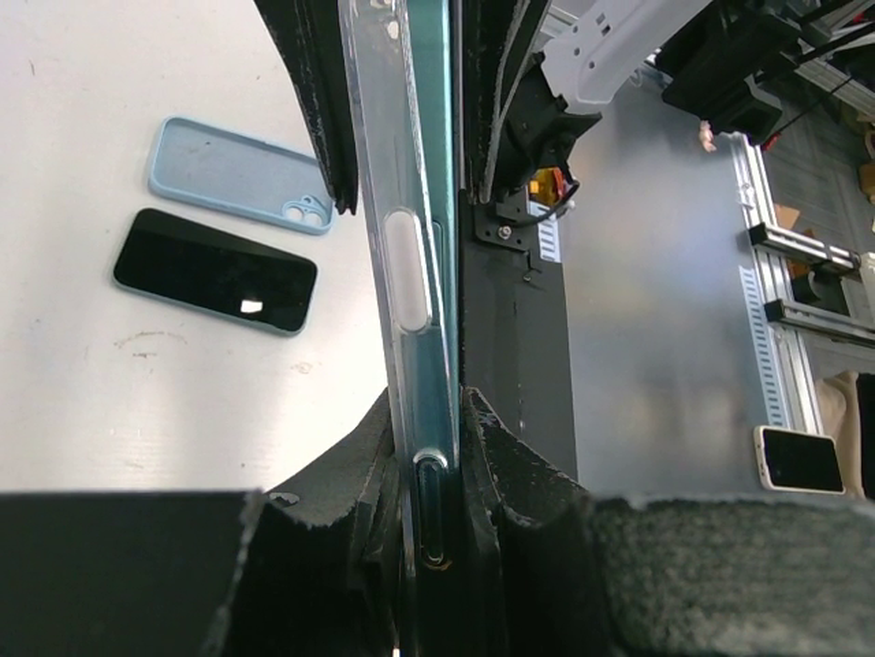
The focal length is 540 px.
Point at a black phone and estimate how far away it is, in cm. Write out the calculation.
Pixel: (216, 270)
Endpoints: (204, 309), (227, 233)
Apparent size = √((227 - 204)² + (309 - 233)²) = 79 px
Real size ≈ 6.7 cm
Distance from the camera = focal length × real size / apparent size = 540 × 6.7 / 79 = 45.8 cm
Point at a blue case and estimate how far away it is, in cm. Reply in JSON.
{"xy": [239, 175], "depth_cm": 45.7}
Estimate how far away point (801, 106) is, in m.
2.590
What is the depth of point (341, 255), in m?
0.485
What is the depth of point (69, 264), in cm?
38.5
